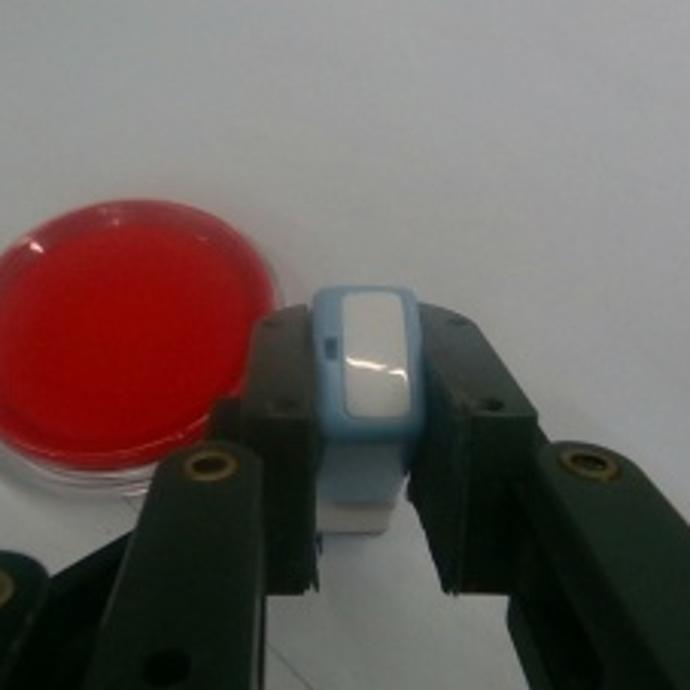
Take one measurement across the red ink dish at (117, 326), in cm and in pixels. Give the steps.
Physical size: about 7.4 cm
Edges: (4, 440), (221, 223)
Size in the image = sqrt((221 - 4)^2 + (440 - 223)^2) = 307 px
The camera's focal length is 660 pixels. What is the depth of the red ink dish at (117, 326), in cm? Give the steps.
Distance = focal length * physical size / size in the image = 660 * 7.4 / 307 = 15.9 cm
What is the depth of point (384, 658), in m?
0.13
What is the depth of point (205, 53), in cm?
23.9
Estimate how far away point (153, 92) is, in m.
0.23
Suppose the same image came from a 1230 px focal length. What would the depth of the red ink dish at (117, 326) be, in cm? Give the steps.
Distance = focal length * physical size / size in the image = 1230 * 7.4 / 307 = 29.6 cm
